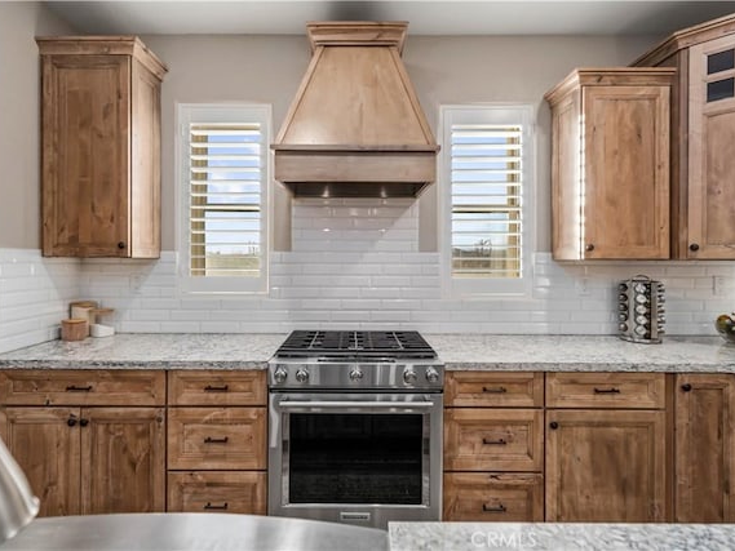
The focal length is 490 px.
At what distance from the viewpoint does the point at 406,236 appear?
304 cm

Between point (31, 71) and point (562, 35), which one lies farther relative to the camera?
point (562, 35)

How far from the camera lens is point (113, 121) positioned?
8.52 feet

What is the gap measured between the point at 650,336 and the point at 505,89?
166 cm

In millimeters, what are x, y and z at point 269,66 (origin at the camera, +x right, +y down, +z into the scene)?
(-604, -1285, 3024)

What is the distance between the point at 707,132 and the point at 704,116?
3.2 inches

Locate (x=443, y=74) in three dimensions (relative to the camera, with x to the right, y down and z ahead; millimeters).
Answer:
(466, -1235, 3039)

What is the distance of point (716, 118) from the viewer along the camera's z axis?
8.32 feet

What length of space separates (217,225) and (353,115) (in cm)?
114

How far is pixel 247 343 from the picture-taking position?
2.66 meters

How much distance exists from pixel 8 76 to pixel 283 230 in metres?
1.55

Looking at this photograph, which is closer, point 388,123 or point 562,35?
point 388,123

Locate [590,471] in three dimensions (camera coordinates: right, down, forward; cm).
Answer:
(102, 90, 228)

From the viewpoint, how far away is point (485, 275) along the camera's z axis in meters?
3.07

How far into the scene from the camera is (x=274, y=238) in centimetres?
303

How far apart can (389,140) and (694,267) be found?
2041 millimetres

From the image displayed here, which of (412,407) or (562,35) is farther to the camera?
(562,35)

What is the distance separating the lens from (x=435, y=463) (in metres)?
2.22

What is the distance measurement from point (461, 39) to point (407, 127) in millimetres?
983

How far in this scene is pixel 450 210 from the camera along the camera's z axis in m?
3.05

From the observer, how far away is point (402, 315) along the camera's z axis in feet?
9.97
